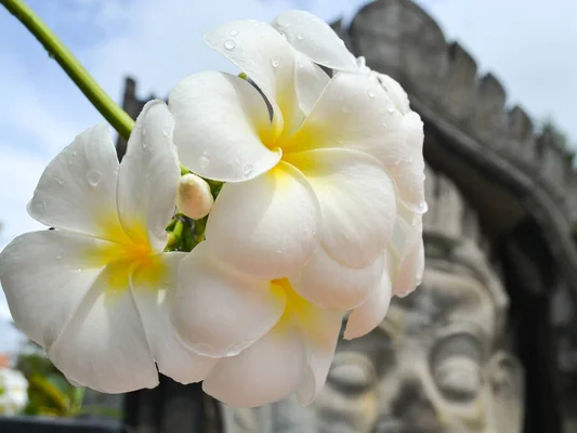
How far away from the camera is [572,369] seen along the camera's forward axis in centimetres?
85

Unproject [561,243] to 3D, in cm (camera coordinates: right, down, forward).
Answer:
(37, 4, 87)

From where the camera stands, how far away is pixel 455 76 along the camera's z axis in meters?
0.90

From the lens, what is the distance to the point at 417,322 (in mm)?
839

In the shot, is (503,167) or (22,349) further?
(22,349)

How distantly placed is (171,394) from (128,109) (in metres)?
0.41

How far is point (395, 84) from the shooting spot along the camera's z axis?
209mm

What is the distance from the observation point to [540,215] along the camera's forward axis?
870 mm

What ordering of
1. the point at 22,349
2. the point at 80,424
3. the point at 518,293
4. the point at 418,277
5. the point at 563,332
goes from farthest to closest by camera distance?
the point at 22,349 > the point at 518,293 > the point at 563,332 > the point at 80,424 > the point at 418,277

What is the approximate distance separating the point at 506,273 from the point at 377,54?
16.8 inches

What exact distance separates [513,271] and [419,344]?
0.27m

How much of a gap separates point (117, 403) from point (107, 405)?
0.03 meters

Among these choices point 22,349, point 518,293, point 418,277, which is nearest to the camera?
point 418,277

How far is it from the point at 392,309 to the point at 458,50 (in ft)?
1.25

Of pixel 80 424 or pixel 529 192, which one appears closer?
pixel 80 424

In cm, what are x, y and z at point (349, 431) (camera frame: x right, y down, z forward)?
(7, 26, 78)

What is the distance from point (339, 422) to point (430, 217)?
0.30 m

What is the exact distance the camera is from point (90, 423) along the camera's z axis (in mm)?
746

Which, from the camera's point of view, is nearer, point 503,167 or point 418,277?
point 418,277

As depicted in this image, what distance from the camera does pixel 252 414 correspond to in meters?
0.82

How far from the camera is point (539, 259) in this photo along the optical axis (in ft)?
3.13

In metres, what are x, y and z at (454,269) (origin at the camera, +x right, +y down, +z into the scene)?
(0.23, 0.07, 0.87)

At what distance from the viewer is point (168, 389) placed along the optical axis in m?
0.91
